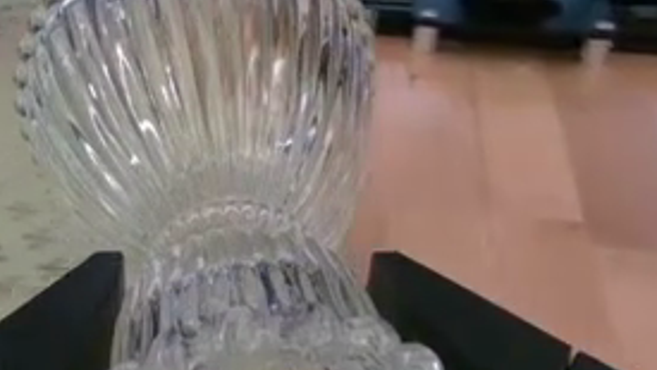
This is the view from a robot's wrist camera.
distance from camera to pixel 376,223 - 389 millimetres
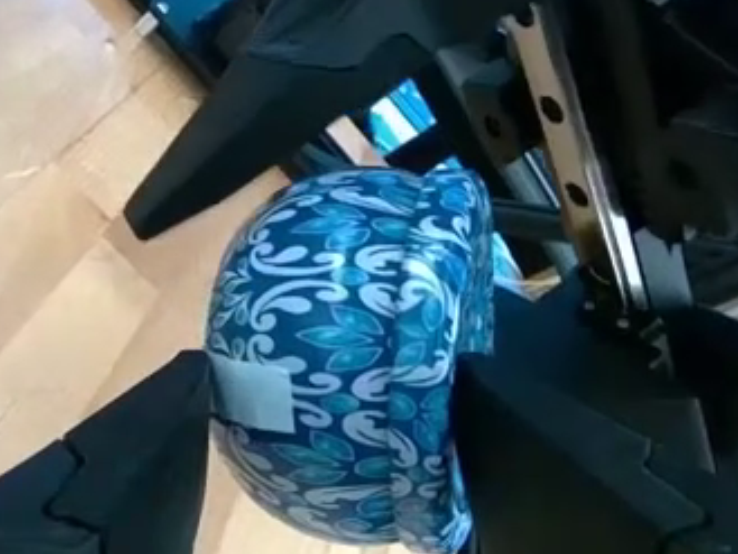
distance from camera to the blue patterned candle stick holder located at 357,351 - 101 millimetres
